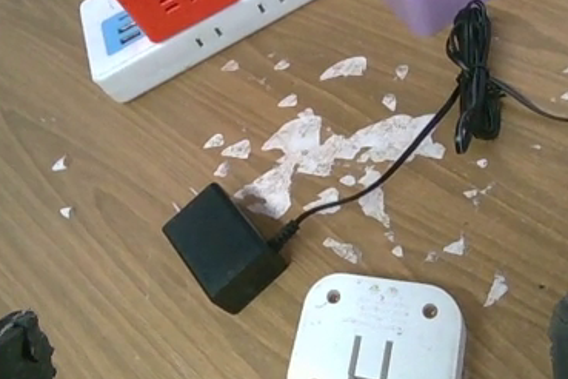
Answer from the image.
**Compared with the spot now at the image centre, does the white plug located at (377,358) slip out of the picture earlier or later when the camera turns right?**
Later.

**Suppose someone at the camera is told the white plug is leftward of the black adapter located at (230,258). Were they told the truth?**
No.

**Sorting the black adapter and the white plug by pixel row counted from the top, smallest first, which ends up first in the list: the white plug or the black adapter?**
The black adapter.

